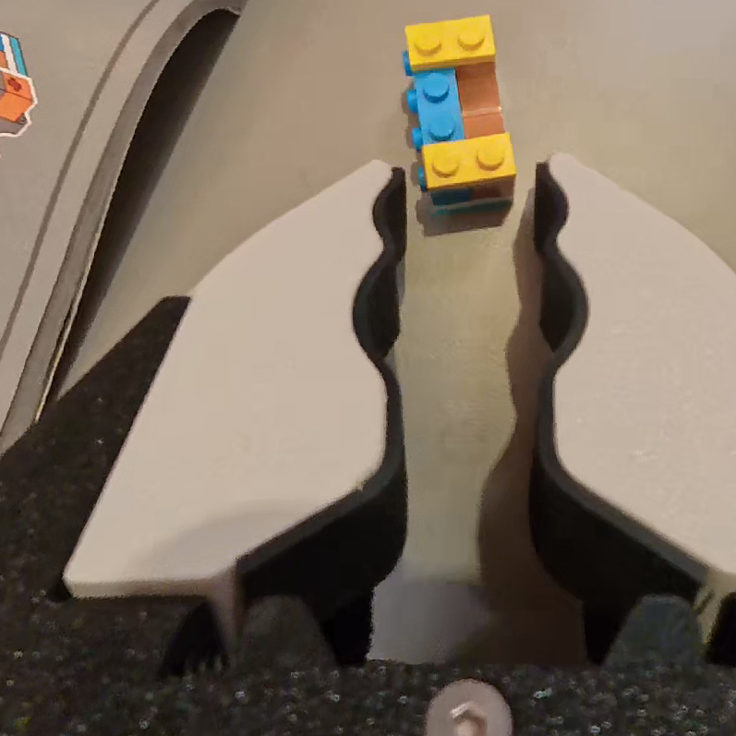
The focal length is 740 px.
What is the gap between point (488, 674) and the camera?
0.057 m

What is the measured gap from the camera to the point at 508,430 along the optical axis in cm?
14.2

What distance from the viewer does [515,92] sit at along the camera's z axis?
5.71 inches

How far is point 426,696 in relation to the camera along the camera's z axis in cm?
5.7

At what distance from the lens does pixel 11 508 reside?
78mm

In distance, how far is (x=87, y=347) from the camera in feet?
0.514
